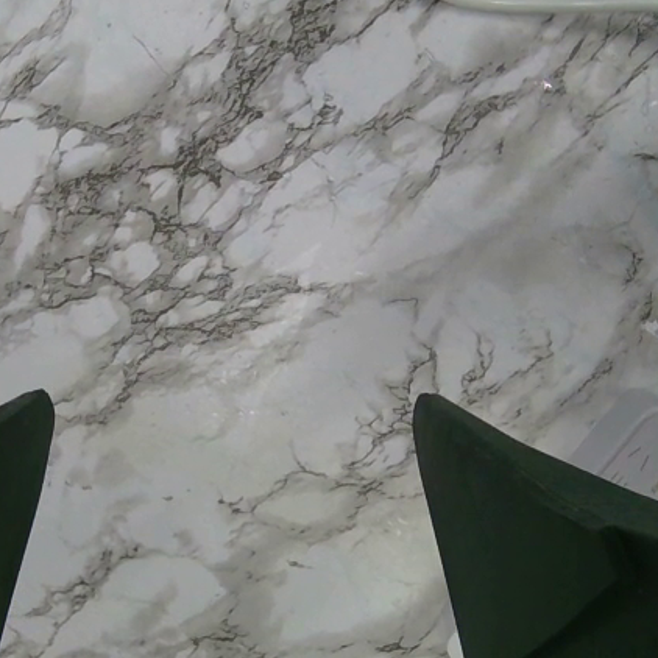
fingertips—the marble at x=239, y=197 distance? 202mm
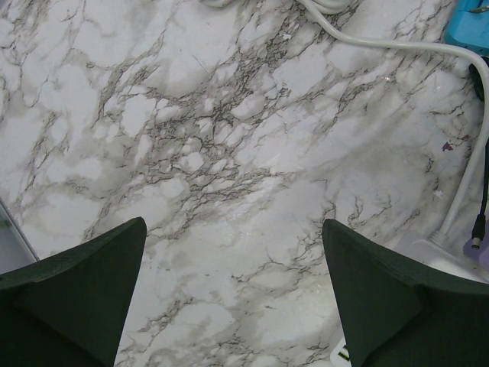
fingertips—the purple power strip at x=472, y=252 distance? 249mm
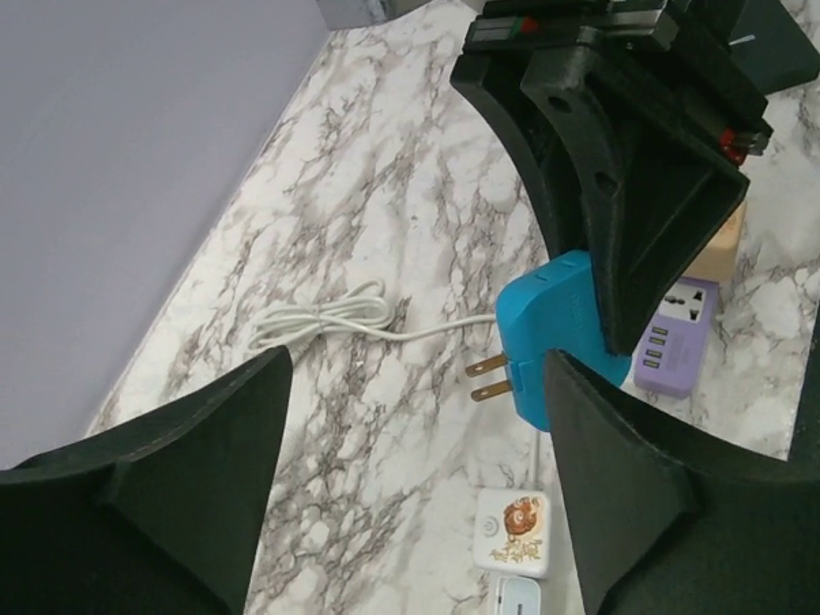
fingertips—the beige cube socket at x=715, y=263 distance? 376mm
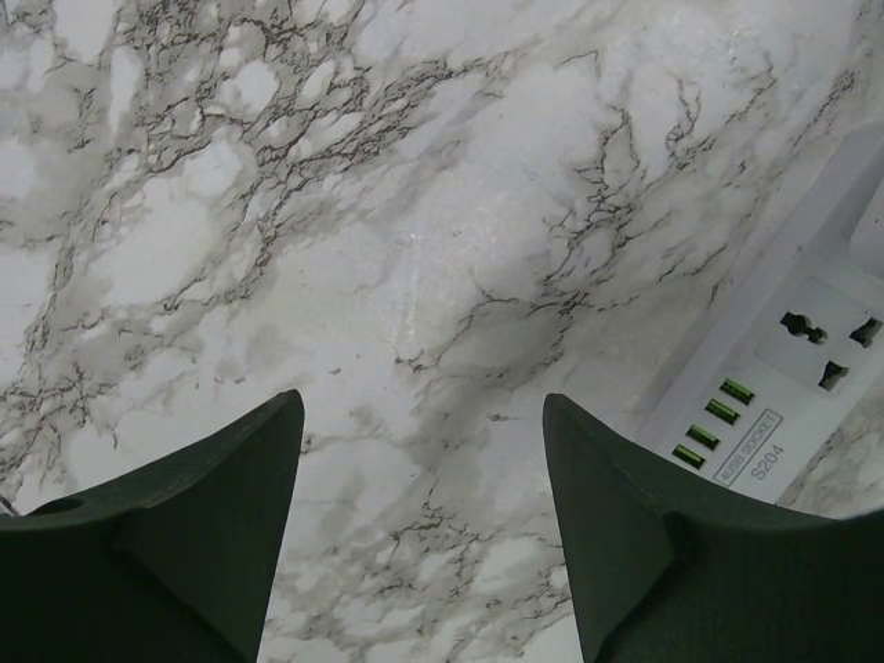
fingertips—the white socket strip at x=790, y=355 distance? 142mm
